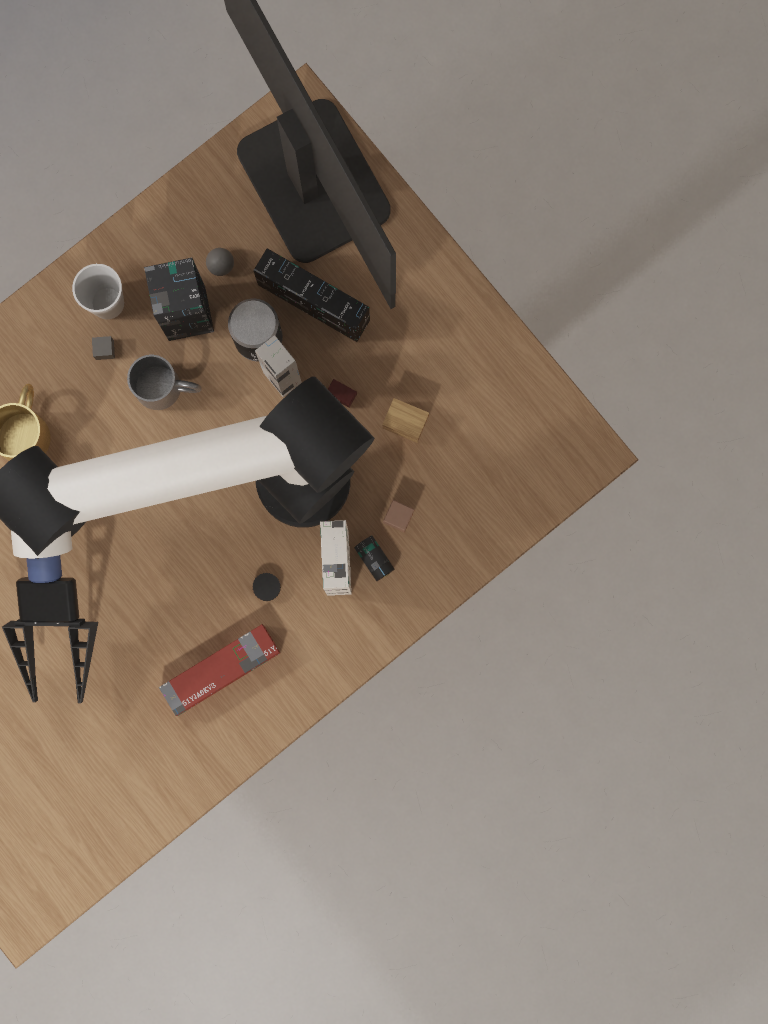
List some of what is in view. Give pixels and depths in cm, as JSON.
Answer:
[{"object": "block", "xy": [342, 392], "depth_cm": 275.9}]

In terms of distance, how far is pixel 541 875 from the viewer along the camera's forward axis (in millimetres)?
3485

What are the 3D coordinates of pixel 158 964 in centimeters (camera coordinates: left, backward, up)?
(42.6, -347.1, -85.4)

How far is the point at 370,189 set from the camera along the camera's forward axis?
9.206 ft

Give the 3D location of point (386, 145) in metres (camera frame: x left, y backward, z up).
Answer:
(-0.005, -3.639, 0.726)

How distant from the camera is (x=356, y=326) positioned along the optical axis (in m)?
2.70

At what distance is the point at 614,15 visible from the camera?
3665 millimetres

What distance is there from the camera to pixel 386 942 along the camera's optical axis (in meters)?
3.47

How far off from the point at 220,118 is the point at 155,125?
13.0 centimetres

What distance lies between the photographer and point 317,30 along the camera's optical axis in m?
3.67

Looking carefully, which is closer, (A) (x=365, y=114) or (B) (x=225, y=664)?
(B) (x=225, y=664)

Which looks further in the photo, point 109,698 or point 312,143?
point 109,698

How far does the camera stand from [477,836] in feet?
11.46

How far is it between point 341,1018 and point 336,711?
22.61 inches

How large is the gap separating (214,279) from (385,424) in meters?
0.35

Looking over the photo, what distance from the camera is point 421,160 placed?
3635 mm

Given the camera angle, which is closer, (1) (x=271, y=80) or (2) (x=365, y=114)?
(1) (x=271, y=80)

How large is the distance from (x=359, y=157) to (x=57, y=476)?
2.304 feet
